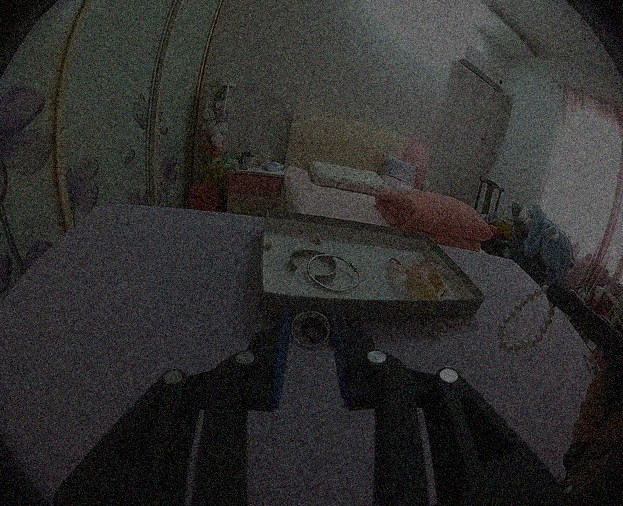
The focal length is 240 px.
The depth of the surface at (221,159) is 1.9 meters.
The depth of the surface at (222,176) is 1.9 meters.
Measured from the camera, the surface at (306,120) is 1.9 meters away.
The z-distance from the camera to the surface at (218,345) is 0.2 meters.
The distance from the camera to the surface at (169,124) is 1.3 meters.
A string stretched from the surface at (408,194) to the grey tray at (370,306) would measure 1.3 meters.
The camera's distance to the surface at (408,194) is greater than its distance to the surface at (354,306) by 1.1 meters.
